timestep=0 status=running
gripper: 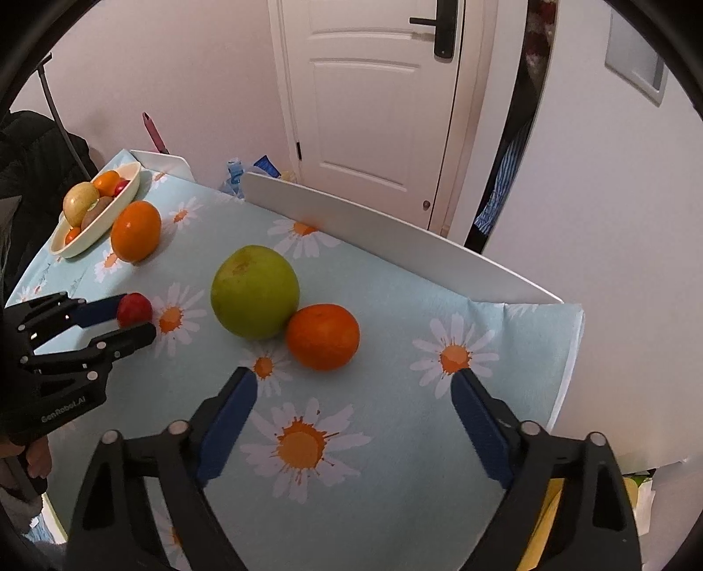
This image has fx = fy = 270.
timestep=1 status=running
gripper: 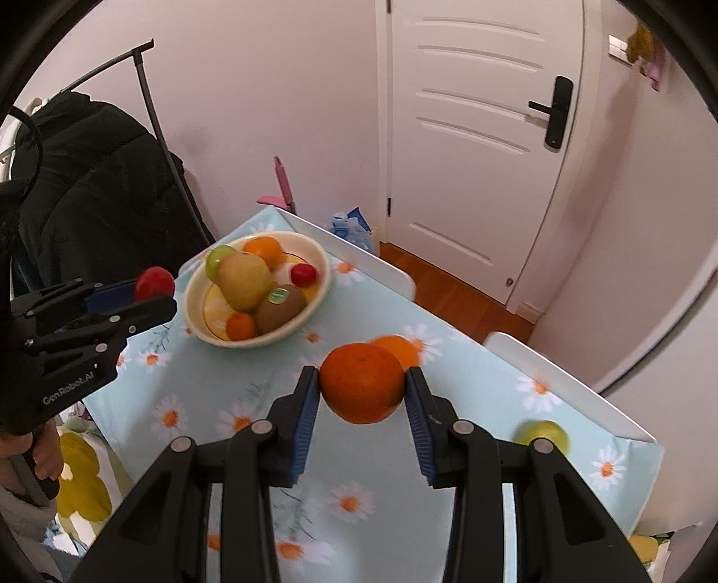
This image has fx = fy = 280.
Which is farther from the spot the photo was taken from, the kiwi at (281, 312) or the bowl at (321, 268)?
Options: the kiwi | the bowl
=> the bowl
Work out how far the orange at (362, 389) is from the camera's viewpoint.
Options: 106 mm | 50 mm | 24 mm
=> 106 mm
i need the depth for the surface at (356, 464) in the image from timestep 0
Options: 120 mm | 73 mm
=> 120 mm
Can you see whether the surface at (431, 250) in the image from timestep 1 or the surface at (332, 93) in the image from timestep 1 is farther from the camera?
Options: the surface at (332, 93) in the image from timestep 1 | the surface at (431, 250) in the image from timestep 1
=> the surface at (431, 250) in the image from timestep 1
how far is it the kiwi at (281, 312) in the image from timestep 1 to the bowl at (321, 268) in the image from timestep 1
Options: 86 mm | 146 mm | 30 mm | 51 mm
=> 86 mm
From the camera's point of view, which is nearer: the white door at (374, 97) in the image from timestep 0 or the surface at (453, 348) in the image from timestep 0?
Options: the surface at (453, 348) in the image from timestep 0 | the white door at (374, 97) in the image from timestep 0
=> the surface at (453, 348) in the image from timestep 0
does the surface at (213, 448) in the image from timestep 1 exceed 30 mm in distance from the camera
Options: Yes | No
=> Yes
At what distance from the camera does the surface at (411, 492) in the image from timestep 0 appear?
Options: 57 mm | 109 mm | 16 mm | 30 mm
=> 109 mm
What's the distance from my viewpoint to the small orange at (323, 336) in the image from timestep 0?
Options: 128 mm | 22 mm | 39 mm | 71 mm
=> 128 mm
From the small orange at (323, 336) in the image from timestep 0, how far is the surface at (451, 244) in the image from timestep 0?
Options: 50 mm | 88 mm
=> 88 mm
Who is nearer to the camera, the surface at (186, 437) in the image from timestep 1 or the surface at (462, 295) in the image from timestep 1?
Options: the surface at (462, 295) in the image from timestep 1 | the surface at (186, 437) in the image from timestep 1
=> the surface at (186, 437) in the image from timestep 1
